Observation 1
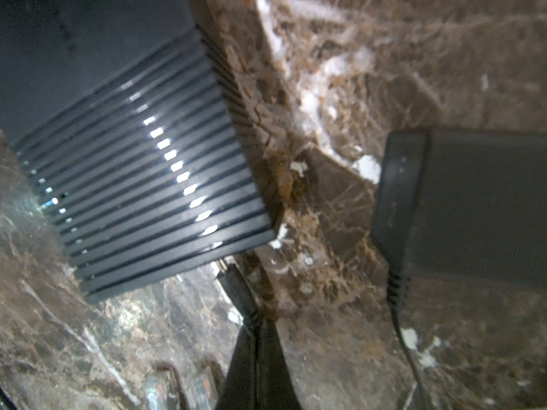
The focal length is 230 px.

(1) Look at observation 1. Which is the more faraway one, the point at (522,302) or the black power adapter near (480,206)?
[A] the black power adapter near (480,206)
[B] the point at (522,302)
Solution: [B] the point at (522,302)
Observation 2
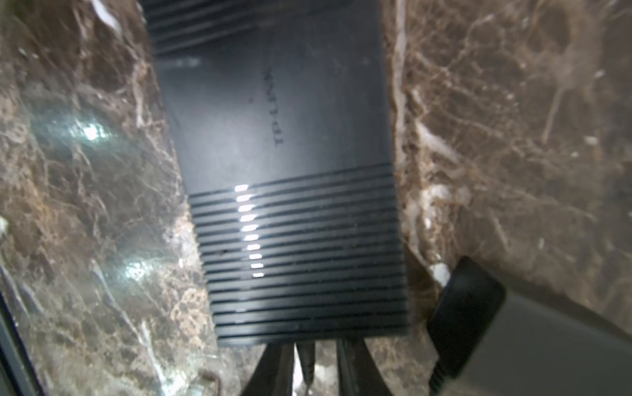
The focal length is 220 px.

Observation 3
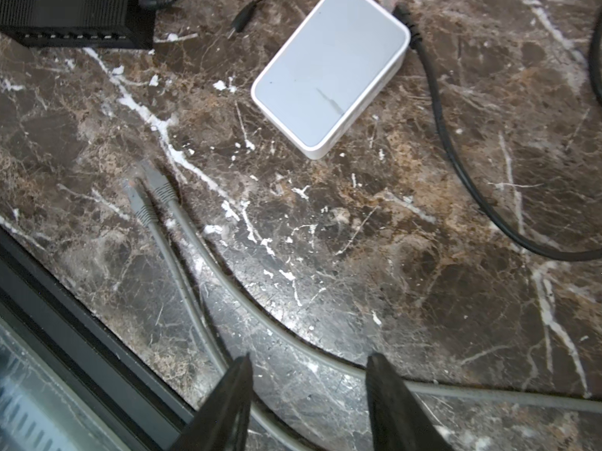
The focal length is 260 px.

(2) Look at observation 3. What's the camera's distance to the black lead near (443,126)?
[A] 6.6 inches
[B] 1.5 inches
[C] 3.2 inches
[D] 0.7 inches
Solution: [A] 6.6 inches
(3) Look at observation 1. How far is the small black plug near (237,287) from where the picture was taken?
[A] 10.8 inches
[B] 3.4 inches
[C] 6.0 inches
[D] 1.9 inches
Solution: [B] 3.4 inches
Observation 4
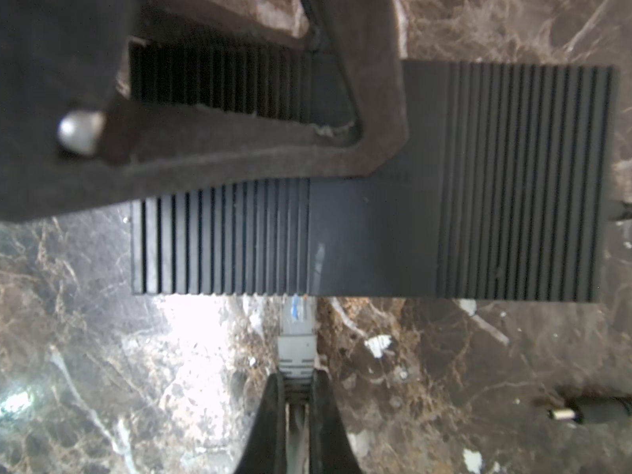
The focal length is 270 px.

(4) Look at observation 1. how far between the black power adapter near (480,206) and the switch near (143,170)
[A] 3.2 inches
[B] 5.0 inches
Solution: [A] 3.2 inches
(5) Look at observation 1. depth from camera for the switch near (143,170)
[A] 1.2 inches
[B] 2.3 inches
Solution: [B] 2.3 inches
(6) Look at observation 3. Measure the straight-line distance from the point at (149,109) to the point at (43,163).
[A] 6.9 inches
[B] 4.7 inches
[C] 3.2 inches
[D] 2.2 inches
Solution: [B] 4.7 inches
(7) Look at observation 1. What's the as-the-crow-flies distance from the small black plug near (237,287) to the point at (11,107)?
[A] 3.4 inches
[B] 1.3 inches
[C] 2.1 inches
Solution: [A] 3.4 inches
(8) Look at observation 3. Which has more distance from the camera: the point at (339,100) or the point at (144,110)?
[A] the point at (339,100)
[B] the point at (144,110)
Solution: [B] the point at (144,110)
